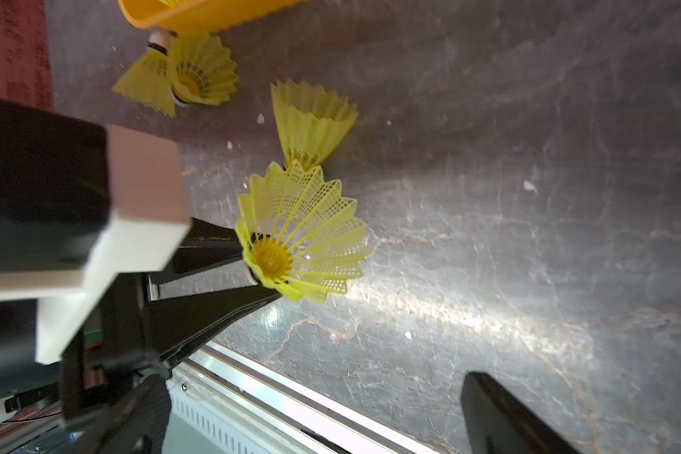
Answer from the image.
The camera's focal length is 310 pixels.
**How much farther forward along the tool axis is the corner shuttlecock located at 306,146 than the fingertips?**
15 centimeters

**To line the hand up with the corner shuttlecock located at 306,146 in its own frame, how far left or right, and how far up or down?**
left: 1 centimeter and up: 3 centimeters

